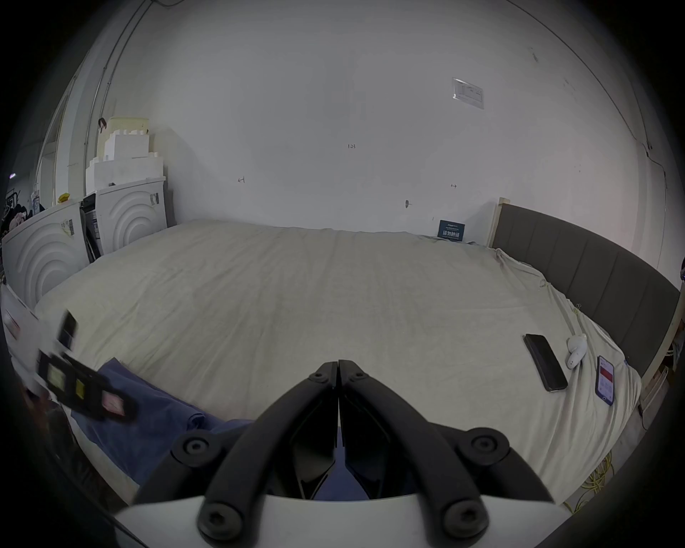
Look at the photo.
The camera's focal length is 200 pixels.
Input: camera to the spot at (472, 221) distance pls
[mm]
Output: ~1078 mm
Input: From the viewpoint of this shot, is the spot at (184, 206) under 600 mm away?
Output: nope
Input: Which is at a greater distance from the camera, the spot at (245, 345) or the spot at (378, 402)?
Output: the spot at (245, 345)
Input: Can you tell if the spot at (450, 120) is closer to the camera than the spot at (221, 416)?
Output: nope
Input: depth of the spot at (341, 368)
[mm]
Output: ~94 mm
Input: How far is it from the spot at (245, 345) over to the spot at (378, 402) in mm?
Output: ~297 mm
